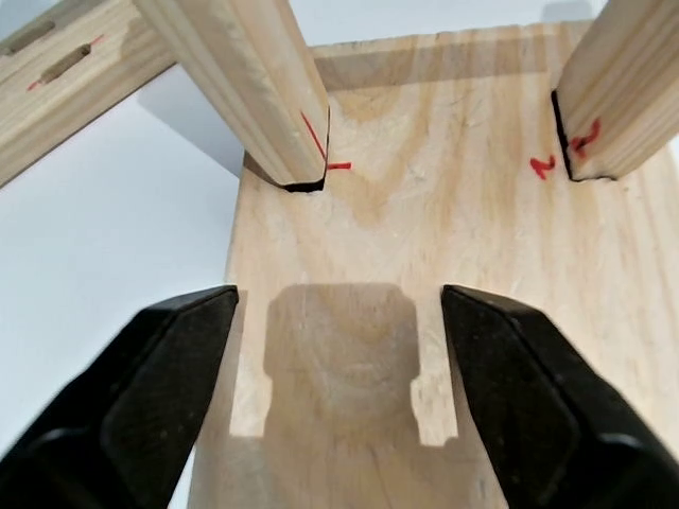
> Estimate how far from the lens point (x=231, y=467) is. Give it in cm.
9.3 cm.
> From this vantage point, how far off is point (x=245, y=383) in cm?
10.2 cm.
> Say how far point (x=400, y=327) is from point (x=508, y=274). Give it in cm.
3.8 cm.
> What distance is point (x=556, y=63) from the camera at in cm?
12.4 cm.
